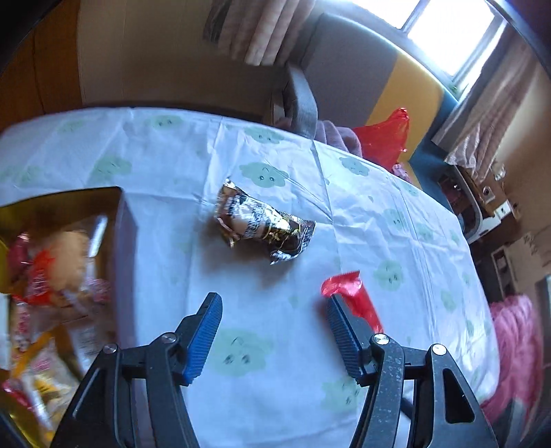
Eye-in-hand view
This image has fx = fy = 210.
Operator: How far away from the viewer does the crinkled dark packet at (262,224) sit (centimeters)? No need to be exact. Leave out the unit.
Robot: 20
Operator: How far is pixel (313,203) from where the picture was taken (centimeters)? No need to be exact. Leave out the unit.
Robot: 28
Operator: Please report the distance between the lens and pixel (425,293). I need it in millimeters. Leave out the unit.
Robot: 278
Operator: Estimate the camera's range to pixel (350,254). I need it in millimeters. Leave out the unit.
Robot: 261
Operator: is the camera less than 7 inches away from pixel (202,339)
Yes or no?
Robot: Yes.
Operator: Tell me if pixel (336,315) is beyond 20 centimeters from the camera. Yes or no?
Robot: No.
